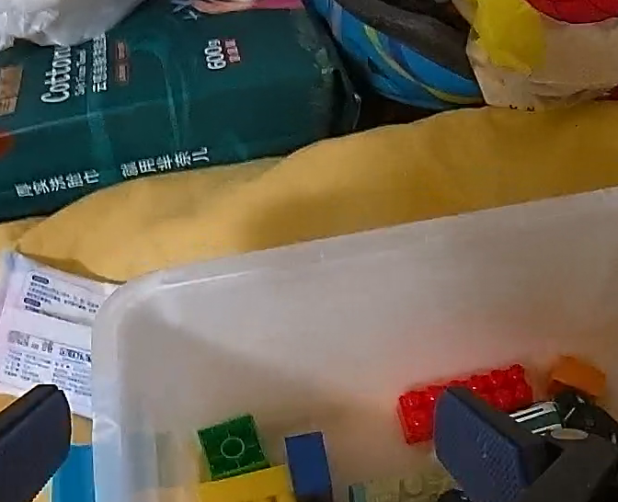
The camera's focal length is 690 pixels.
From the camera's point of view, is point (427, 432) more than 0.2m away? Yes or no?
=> yes
